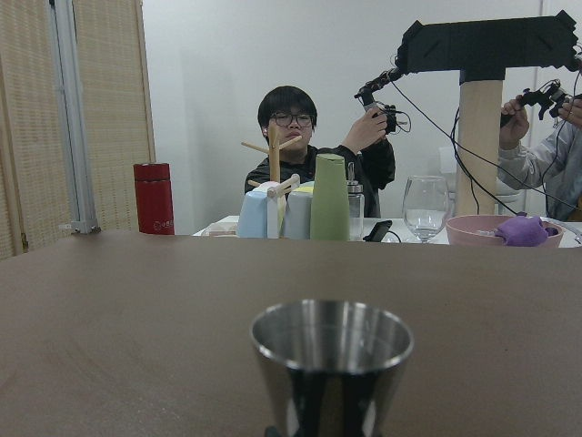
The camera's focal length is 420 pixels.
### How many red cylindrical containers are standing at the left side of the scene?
One.

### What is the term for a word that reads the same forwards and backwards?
Such a word is called a palindrome.

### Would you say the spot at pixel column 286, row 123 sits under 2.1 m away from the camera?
Yes

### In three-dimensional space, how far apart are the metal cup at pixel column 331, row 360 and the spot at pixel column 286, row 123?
My estimate is 1.334 m.

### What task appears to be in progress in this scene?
Handling or operating robotic equipment.

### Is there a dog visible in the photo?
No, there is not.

